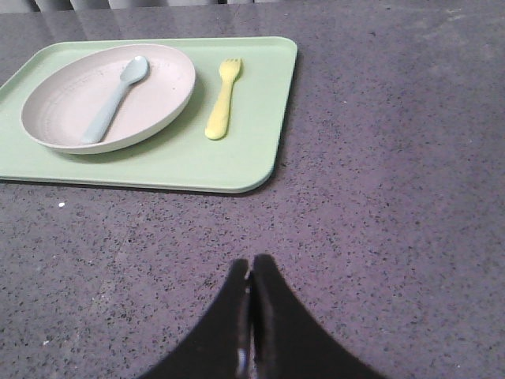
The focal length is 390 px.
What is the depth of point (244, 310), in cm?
8.3
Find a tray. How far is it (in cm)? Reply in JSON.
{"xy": [176, 159], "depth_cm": 38.5}
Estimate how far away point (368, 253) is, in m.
0.290
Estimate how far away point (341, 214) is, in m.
0.317
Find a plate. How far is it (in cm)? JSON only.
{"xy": [60, 110], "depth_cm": 46.5}
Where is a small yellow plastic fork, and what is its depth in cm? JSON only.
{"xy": [216, 128], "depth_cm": 40.5}
